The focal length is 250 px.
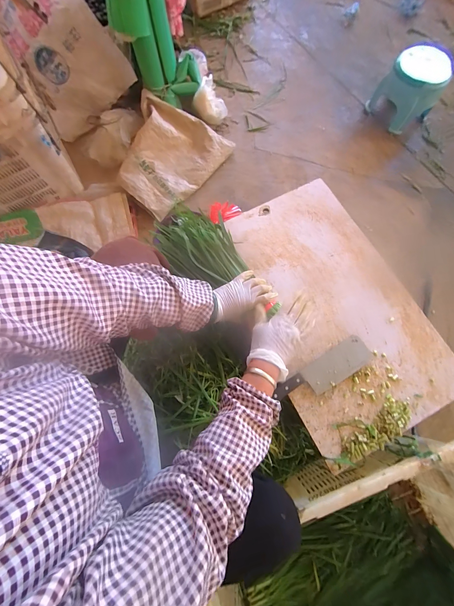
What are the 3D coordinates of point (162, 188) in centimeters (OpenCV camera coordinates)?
(-26.6, -47.3, 108.3)

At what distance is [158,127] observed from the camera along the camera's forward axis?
1.075 m

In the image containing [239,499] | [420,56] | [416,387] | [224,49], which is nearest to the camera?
[239,499]

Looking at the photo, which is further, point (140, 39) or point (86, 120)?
point (86, 120)

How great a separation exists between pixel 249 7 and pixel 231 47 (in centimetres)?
48.2

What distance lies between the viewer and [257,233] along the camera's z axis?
2.336 ft

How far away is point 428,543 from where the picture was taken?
2.296 feet

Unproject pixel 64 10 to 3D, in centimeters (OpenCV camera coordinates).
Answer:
(-57.5, -103.2, 95.1)

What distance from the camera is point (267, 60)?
1.471 metres

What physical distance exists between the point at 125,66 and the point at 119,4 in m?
0.242

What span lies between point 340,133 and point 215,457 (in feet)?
5.009

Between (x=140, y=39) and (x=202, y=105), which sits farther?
(x=202, y=105)

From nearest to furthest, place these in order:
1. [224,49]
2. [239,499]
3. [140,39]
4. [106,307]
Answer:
1. [239,499]
2. [106,307]
3. [140,39]
4. [224,49]

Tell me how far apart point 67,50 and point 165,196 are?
616 mm

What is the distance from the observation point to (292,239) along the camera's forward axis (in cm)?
70.6

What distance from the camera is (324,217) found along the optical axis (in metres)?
0.724

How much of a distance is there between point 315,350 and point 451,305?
74.9 cm

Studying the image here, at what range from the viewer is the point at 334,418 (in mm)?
556

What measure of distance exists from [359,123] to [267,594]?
6.175 feet

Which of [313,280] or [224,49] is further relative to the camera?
[224,49]

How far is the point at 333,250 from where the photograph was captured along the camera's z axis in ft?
2.267

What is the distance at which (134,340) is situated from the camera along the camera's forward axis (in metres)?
0.851

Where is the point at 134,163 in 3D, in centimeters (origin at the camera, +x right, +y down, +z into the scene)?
(-37.7, -56.8, 107.1)
